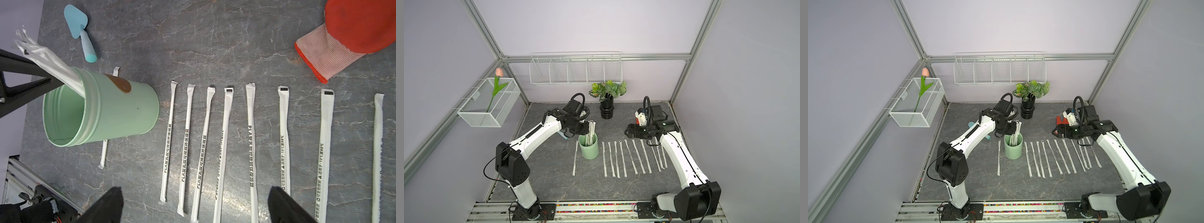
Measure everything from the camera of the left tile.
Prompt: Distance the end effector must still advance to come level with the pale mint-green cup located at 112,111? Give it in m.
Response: Close to 0.159 metres.

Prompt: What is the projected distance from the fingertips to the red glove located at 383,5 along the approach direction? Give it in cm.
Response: The red glove located at 383,5: 17.7 centimetres.

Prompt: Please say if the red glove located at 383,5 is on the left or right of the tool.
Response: That's right.

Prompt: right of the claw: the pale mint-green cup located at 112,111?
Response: No

